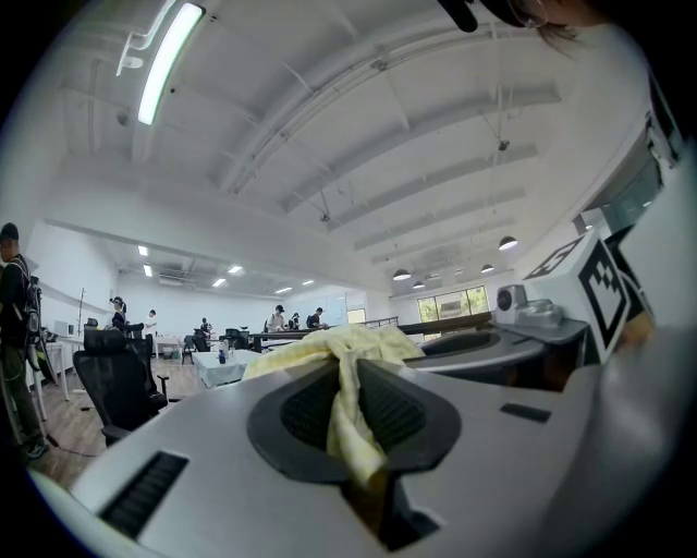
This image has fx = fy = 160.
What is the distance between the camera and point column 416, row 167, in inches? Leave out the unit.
106.1
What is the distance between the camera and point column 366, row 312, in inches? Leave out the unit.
213.2
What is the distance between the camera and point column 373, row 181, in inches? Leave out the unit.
120.0
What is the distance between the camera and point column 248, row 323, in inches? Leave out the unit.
207.5
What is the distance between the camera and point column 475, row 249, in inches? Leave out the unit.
201.7
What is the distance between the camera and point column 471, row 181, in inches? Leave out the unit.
112.8
